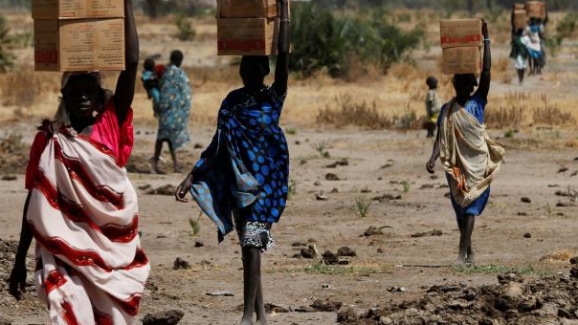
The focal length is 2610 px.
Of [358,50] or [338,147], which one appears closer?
[338,147]

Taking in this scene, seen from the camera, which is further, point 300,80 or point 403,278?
point 300,80

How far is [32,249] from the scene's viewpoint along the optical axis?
2020 cm

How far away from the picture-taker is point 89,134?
33.4 ft

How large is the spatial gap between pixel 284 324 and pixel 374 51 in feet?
149

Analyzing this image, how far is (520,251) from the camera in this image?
1977 cm

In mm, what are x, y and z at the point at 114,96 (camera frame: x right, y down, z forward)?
(-694, -264, 10390)

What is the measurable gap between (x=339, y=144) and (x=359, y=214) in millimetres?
12552

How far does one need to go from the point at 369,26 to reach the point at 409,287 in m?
49.1

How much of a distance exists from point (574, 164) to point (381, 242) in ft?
33.3

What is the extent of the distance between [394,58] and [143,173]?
100 ft

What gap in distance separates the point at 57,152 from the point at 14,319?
4.88m

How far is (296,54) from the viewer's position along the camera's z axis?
185 ft

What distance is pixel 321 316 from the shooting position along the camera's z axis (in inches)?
581

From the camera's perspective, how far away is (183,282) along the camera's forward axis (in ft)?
56.6

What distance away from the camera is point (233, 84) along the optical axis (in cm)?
5337

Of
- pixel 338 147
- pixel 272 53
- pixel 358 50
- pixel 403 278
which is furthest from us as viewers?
pixel 358 50

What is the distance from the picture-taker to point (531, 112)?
4106 centimetres

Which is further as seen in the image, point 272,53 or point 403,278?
point 403,278

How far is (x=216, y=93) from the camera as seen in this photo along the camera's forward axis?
49.7 m

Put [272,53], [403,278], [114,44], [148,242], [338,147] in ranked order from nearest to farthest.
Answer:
[114,44], [272,53], [403,278], [148,242], [338,147]

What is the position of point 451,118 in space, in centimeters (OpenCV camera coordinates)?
(113, -31, 1827)

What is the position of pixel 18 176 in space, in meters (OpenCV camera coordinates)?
(-3.15, 0.16, 30.47)
